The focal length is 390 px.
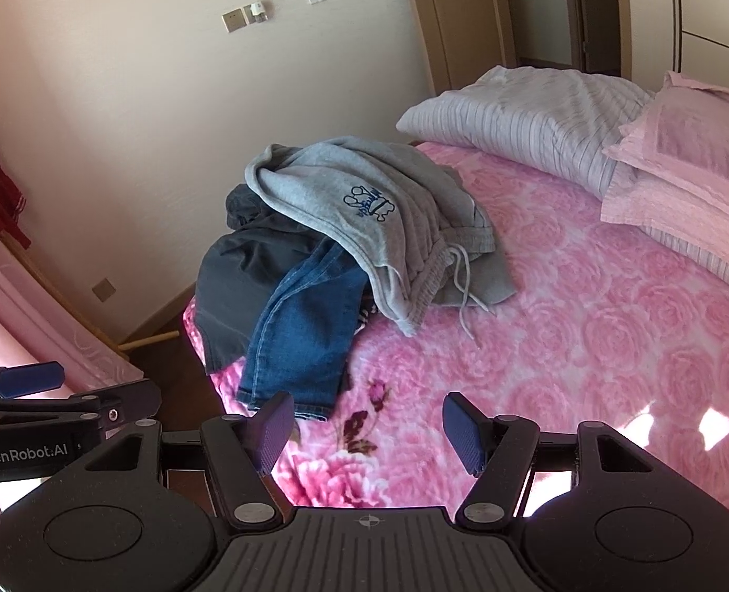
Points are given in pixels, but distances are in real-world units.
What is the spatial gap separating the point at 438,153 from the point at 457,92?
8.15 inches

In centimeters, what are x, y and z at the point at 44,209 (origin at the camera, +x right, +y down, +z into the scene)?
(-122.9, -33.8, 109.4)

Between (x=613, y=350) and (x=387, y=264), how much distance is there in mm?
377

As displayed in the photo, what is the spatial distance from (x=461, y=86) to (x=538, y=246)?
1670 millimetres

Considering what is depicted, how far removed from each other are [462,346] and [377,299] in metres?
0.175

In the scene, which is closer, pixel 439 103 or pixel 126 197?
pixel 439 103

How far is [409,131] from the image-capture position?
1.101 m

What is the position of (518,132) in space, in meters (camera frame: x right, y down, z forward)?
(0.362, -0.387, 0.810)

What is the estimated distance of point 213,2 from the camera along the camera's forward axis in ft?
3.682

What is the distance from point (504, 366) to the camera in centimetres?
54.7

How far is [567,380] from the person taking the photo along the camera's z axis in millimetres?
502

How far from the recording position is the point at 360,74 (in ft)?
5.495

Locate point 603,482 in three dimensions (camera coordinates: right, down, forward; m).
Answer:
(0.046, 0.036, 0.059)

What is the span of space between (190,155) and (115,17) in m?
0.685

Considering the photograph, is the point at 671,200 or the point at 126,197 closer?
the point at 671,200

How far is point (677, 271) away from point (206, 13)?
170.5 centimetres

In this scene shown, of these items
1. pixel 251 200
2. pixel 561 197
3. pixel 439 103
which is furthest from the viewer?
pixel 439 103

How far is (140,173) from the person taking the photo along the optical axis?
1.309 m

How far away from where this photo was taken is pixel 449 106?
958 mm

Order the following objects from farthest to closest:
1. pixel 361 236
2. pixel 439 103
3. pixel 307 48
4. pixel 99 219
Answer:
pixel 307 48 → pixel 99 219 → pixel 439 103 → pixel 361 236

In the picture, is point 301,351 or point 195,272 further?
point 195,272

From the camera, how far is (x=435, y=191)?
0.667m

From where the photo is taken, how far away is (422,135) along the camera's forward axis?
1072mm
